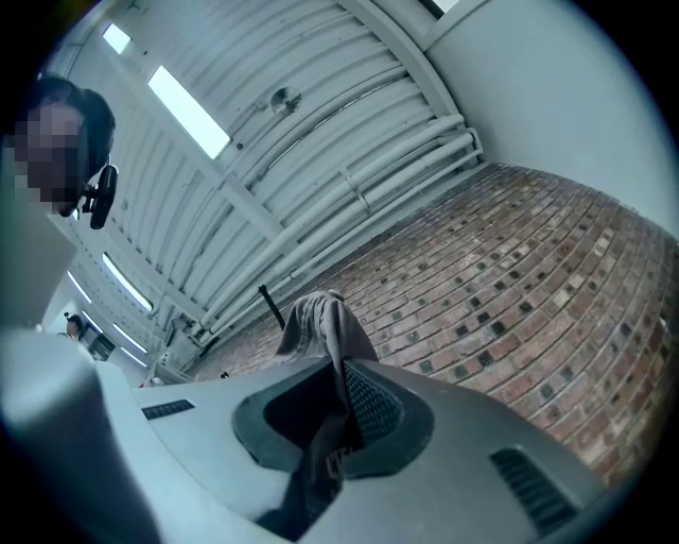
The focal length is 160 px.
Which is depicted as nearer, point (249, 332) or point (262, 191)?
point (262, 191)

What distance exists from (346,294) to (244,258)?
1.332 m

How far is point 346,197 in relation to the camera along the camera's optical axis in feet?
3.550

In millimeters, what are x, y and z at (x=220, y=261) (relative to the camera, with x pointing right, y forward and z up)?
(-1410, 1630, 158)

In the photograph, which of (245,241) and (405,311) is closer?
(405,311)

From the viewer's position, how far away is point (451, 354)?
41.2 centimetres

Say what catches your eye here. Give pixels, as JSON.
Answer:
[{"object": "cap", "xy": [318, 324]}]

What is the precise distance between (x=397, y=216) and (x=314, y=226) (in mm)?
701

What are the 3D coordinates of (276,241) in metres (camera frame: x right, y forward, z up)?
(-0.492, 1.180, 0.260)

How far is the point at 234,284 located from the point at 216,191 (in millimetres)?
839

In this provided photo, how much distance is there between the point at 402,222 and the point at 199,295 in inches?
107.13

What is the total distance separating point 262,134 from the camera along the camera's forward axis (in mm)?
828

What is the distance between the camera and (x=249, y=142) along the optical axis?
99.5cm

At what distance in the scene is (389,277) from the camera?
0.823 metres

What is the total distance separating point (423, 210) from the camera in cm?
104.1

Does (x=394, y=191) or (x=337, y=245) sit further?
(x=337, y=245)

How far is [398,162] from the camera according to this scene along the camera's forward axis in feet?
3.553

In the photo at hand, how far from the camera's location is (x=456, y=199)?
884mm
